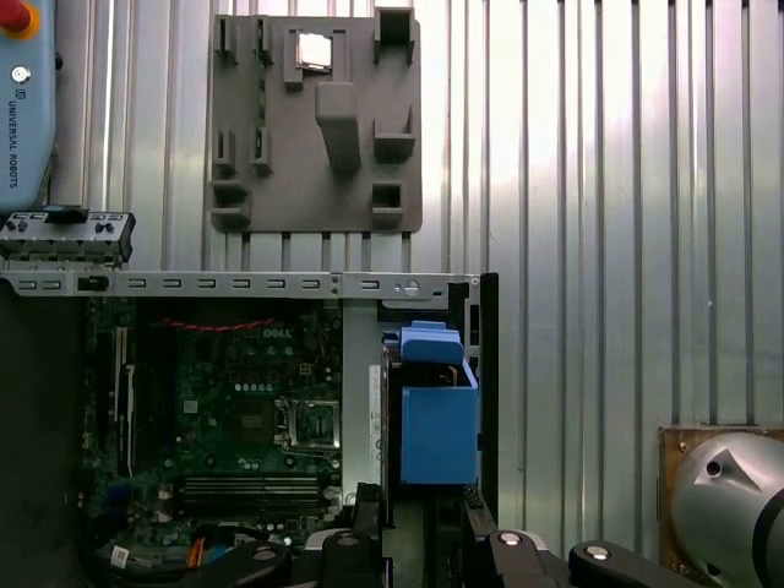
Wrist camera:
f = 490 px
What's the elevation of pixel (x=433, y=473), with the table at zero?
Relative to the table, the height of pixel (x=433, y=473) is 35.6 centimetres.
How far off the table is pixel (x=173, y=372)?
Pixel (x=173, y=372) is 2.3 centimetres above the table.
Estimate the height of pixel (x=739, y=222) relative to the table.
Relative to the table, the height of pixel (x=739, y=222) is 0.0 centimetres.
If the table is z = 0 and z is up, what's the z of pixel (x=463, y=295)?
Measured up from the table, pixel (x=463, y=295) is at 16.8 centimetres.
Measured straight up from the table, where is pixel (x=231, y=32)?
Relative to the table, the height of pixel (x=231, y=32) is 2.5 centimetres.
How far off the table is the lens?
The lens's height over the table is 48.2 centimetres.
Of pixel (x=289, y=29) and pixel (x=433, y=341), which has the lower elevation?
Of pixel (x=289, y=29) and pixel (x=433, y=341), pixel (x=289, y=29) is lower.
